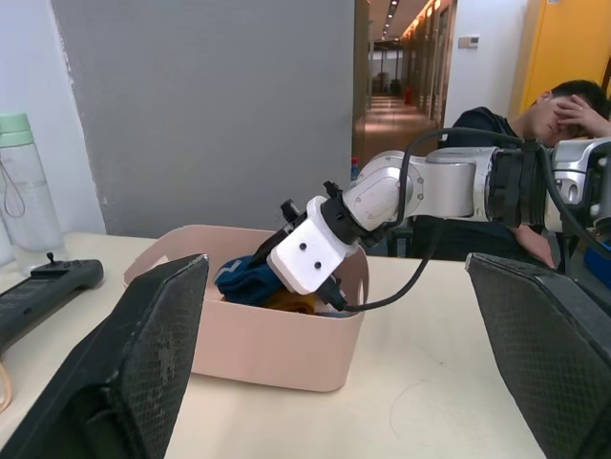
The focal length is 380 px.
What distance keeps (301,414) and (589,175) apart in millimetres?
296

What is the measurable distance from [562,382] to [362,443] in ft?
0.94

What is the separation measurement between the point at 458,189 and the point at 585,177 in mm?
84

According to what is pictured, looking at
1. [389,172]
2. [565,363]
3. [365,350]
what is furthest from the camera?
[365,350]

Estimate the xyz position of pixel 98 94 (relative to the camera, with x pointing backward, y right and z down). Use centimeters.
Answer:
(-74.3, -40.4, -26.7)

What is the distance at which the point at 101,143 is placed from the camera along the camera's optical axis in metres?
0.79

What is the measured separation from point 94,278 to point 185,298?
1.808ft

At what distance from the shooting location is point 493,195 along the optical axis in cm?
29.0

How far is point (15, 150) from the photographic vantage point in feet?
1.74

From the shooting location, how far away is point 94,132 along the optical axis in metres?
0.78

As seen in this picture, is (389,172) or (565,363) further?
(389,172)

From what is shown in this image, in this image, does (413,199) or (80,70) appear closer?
(413,199)

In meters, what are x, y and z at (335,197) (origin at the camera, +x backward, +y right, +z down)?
(-0.328, 0.029, -0.027)

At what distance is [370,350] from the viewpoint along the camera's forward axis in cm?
41.1

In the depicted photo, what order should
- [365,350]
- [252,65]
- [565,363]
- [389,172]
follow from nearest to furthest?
[565,363] < [389,172] < [365,350] < [252,65]

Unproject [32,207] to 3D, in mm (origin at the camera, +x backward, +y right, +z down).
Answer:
(-563, -406, -31)

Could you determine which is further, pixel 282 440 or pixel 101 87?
pixel 101 87

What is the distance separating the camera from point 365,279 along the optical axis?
37.7 cm

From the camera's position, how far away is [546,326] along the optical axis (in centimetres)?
6.9

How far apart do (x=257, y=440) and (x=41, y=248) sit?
1.611 ft

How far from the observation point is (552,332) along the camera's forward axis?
6.8 cm

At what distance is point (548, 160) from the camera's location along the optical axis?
0.869 feet

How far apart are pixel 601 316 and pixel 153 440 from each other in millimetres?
80
